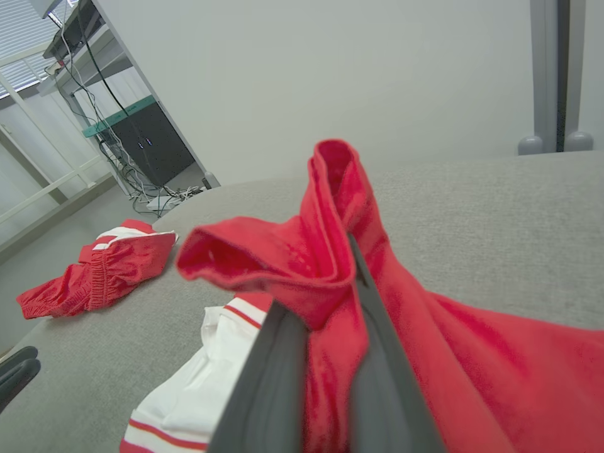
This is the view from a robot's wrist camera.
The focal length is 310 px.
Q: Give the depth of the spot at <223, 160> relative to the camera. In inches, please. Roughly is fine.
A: 41 in.
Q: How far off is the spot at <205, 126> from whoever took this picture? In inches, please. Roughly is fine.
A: 38 in.
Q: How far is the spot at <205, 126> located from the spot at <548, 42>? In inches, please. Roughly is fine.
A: 34 in.
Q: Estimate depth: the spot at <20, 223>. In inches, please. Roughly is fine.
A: 83 in.
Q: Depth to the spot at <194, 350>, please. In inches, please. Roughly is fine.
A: 10 in.
